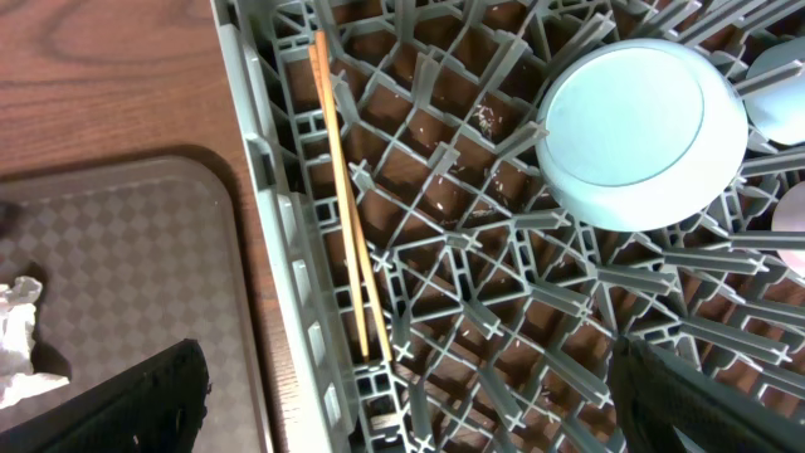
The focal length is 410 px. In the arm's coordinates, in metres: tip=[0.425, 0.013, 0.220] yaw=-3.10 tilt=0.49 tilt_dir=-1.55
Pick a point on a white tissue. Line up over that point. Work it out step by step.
White tissue: pixel (23, 384)
Going straight down, the gripper lands at: (396, 288)
Offset right in the picture: about -0.275 m
Offset up in the picture: about -0.073 m
Picture right, in the arm's axes = (cos(yaw), sin(yaw)) = (cos(-3.10), sin(-3.10)) = (-0.999, -0.042)
Picture up, in the arm's axes = (-sin(yaw), cos(yaw)) = (0.042, -0.999)
Move = offset right * picture right + offset up * picture up = -0.275 * (-0.999, -0.042) + (-0.073) * (0.042, -0.999) = (0.272, 0.084) m
Goal = tip + move = (0.425, 0.013) + (0.272, 0.084) = (0.697, 0.097) m
Length of the move = sqrt(0.272^2 + 0.084^2) = 0.285 m
Lined up before the move (within 0.02 m)? 0.285 >= 0.02, so no
